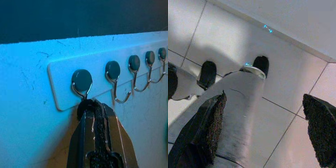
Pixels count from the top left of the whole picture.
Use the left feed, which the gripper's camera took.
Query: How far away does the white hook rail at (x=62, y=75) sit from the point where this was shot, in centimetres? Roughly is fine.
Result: 11 cm.
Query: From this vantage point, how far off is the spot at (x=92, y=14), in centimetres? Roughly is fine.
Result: 13 cm.
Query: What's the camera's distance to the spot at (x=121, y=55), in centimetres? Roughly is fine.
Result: 16 cm.
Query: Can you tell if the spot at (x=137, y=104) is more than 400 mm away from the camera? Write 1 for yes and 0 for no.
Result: 0
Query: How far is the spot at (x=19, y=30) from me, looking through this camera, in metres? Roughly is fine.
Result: 0.09 m.
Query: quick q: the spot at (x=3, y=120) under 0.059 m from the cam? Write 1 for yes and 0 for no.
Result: 0
